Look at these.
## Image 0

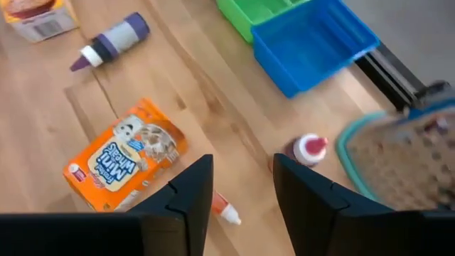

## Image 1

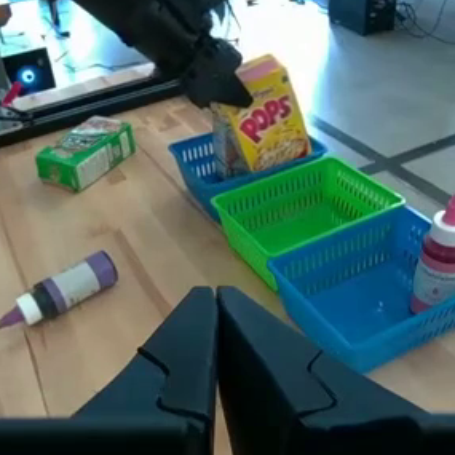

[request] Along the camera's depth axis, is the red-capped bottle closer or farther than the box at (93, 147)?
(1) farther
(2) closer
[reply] (2) closer
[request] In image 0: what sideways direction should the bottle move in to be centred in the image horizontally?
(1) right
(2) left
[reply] (1) right
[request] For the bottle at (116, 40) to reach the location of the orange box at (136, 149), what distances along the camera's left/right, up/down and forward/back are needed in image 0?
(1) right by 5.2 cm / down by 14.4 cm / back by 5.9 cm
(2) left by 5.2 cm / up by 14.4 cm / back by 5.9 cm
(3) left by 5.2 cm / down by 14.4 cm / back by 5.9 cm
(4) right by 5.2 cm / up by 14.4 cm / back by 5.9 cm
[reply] (1) right by 5.2 cm / down by 14.4 cm / back by 5.9 cm
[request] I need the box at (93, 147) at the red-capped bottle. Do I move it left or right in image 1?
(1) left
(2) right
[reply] (2) right
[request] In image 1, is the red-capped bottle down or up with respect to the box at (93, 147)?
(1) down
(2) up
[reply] (1) down
